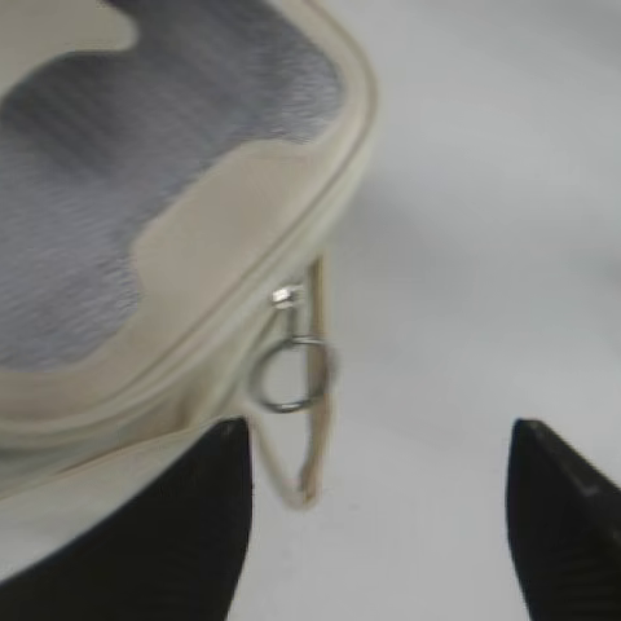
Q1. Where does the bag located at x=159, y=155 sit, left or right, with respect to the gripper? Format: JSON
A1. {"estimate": "left"}

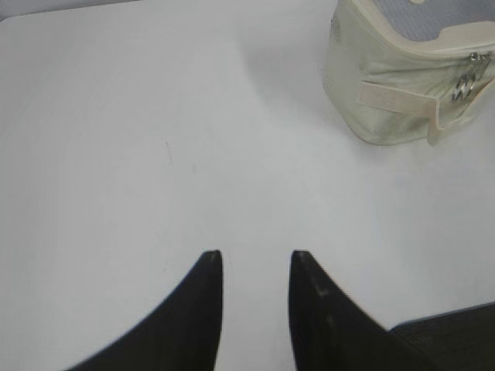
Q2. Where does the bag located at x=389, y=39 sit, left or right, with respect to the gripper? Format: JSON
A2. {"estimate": "right"}

